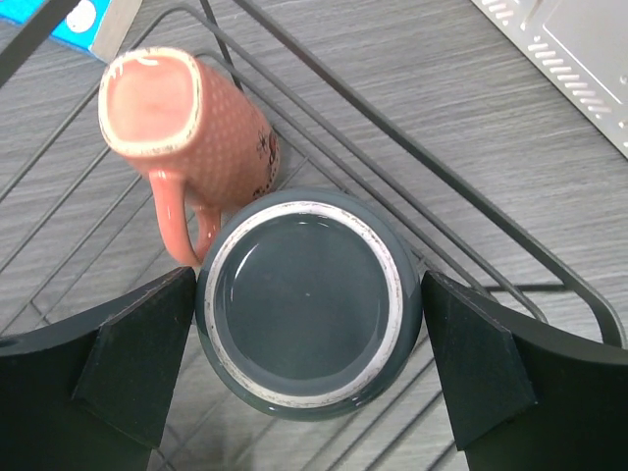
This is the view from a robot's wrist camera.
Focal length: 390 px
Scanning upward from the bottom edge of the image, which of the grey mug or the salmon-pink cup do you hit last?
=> the salmon-pink cup
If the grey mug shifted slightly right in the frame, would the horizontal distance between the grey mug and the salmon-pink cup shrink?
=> no
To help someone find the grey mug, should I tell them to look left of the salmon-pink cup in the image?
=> no
